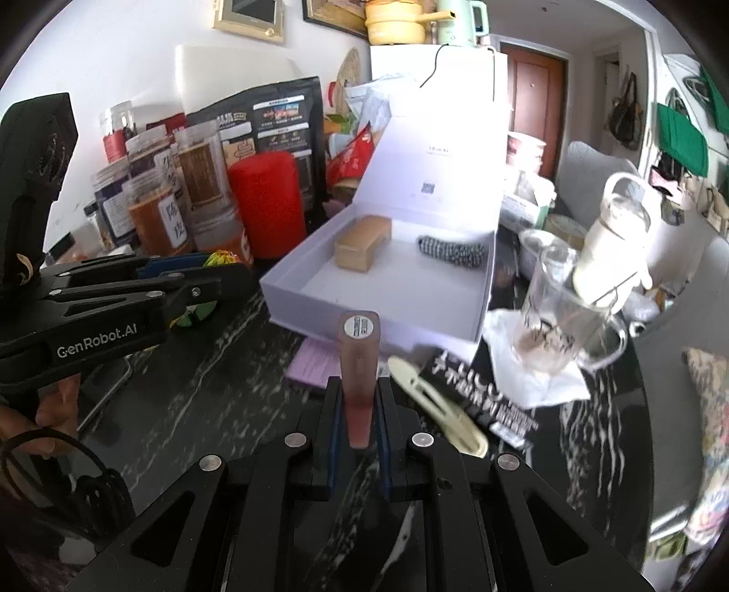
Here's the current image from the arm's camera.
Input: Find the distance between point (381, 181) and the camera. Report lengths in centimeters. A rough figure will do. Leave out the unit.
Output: 41
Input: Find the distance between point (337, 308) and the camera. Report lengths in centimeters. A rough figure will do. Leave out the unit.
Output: 25
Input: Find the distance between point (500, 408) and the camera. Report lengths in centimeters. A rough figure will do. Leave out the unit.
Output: 19
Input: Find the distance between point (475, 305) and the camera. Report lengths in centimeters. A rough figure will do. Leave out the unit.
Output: 31
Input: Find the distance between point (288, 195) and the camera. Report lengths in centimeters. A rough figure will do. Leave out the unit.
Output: 36
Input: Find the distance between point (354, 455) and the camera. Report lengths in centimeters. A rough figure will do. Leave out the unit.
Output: 20
